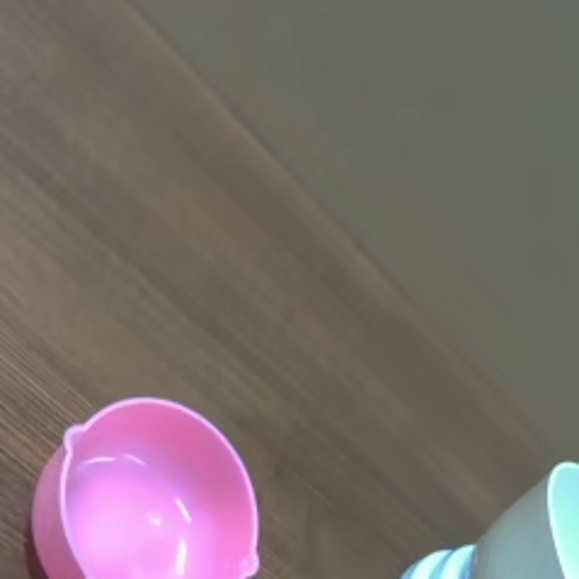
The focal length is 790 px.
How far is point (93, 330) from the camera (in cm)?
32.6
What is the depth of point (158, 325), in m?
0.36
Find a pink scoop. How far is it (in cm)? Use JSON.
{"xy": [146, 502], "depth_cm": 28.1}
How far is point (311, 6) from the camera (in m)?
0.53
